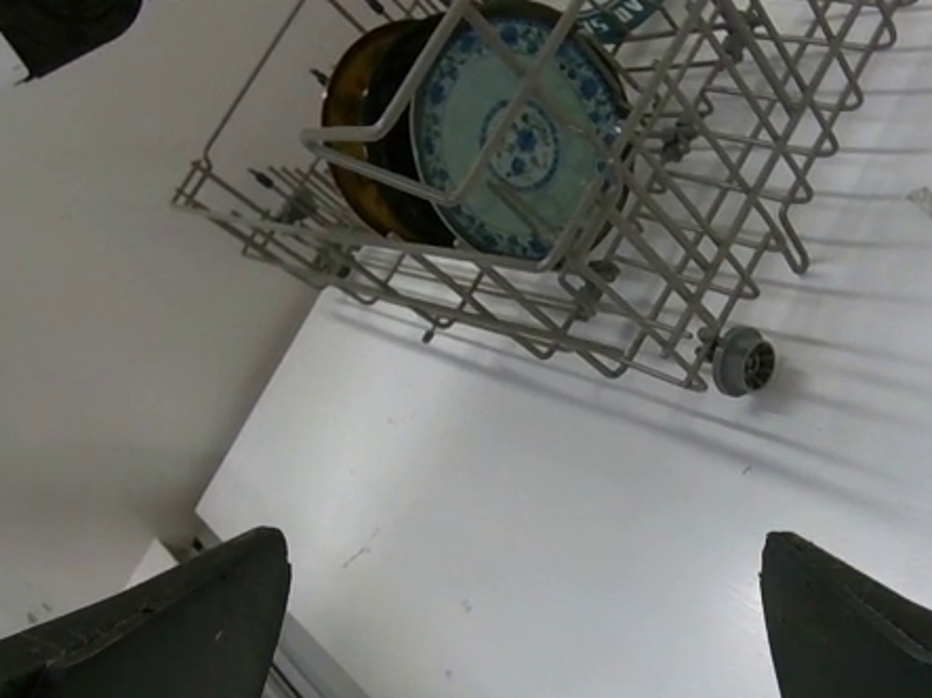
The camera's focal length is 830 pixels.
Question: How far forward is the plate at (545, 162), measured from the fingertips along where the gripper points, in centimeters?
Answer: 36.6 cm

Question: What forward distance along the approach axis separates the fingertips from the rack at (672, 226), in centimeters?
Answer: 27.4 cm

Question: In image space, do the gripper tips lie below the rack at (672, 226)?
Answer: yes

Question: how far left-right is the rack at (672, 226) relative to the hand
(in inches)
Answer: right 2.6 in

